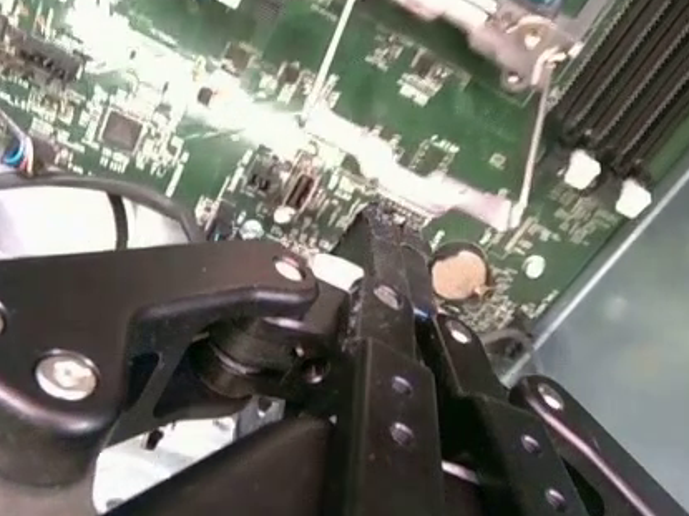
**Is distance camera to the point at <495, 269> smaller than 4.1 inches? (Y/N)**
N

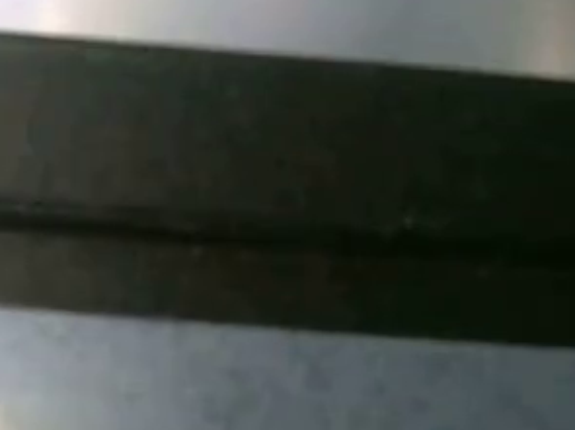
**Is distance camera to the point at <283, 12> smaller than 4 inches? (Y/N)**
N

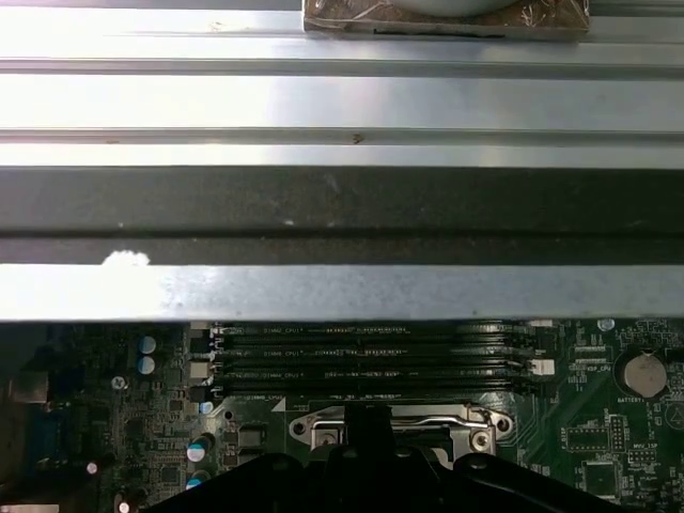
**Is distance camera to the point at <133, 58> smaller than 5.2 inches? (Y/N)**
N

